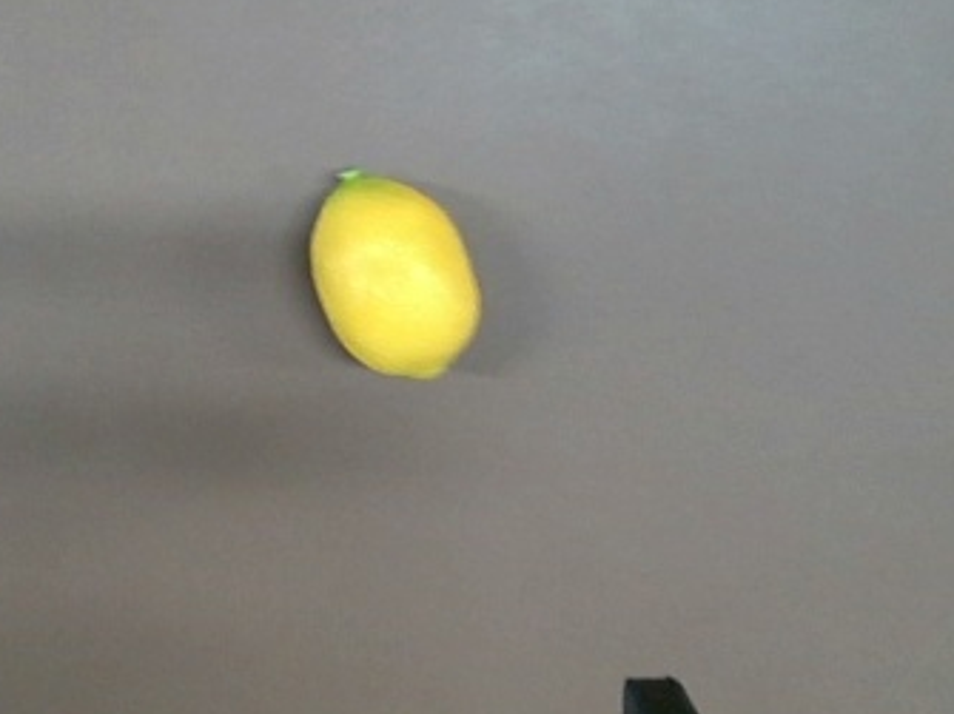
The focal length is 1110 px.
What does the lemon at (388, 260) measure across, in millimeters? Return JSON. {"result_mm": 64}
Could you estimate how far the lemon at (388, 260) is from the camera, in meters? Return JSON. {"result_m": 0.427}
